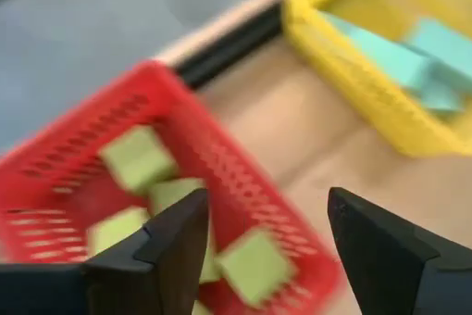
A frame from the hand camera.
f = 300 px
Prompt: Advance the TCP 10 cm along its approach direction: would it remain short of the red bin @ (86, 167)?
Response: no

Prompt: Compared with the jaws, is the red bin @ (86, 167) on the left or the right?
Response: left

